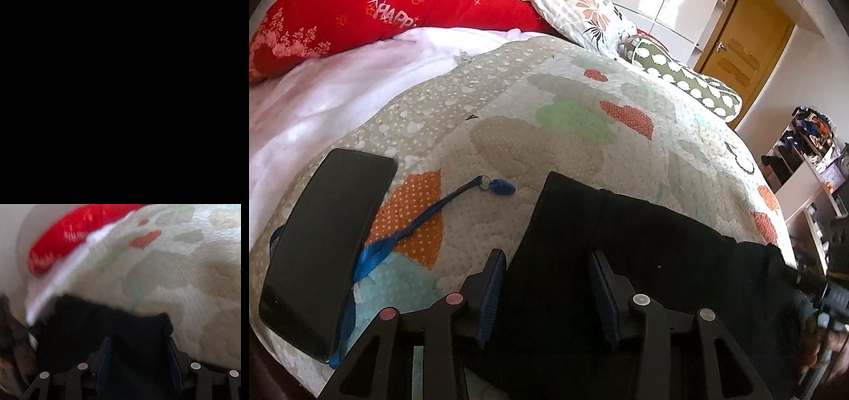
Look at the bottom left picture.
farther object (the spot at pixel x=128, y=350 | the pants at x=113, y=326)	The pants at x=113, y=326
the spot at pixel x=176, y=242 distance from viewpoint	8.9 inches
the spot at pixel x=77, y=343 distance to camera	6.8 inches
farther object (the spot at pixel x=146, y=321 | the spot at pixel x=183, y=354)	The spot at pixel x=146, y=321
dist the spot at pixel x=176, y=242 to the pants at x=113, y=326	7.8 inches
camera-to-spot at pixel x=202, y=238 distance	7.4 inches
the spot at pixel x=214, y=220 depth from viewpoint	7.9 inches
